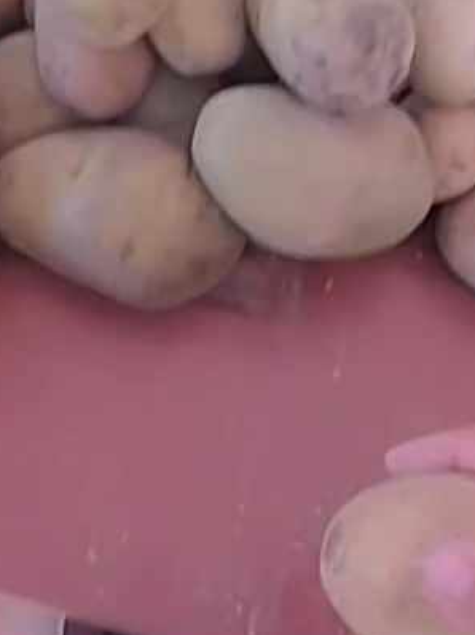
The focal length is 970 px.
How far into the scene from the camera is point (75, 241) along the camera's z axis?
14.84 inches

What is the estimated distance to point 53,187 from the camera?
0.378m

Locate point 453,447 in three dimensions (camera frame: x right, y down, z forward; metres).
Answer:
(0.065, 0.039, 0.300)

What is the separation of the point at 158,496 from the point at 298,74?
17.5 centimetres

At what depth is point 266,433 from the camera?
15.93 inches

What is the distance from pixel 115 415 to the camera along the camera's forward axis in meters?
0.407

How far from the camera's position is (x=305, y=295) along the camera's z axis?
1.405 feet

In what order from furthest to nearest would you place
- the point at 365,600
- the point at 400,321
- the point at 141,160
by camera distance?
1. the point at 400,321
2. the point at 141,160
3. the point at 365,600

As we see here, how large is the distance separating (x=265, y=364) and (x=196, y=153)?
10.0cm

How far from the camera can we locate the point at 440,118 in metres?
0.392

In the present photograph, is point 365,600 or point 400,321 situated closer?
point 365,600

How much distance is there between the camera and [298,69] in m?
0.339

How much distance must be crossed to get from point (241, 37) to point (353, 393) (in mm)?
153

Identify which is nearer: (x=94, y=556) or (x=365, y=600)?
(x=365, y=600)

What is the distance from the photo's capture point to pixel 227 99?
35.8 centimetres

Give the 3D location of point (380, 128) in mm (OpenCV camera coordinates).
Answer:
(51, -69, 359)

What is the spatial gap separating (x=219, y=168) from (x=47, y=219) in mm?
72

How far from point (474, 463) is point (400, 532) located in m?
0.036

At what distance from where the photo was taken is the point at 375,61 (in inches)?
13.16

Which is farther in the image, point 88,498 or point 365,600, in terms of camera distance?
point 88,498

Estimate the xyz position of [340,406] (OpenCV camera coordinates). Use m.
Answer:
(0.042, 0.037, 0.410)

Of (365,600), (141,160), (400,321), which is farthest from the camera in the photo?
(400,321)

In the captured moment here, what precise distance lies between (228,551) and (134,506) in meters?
0.042
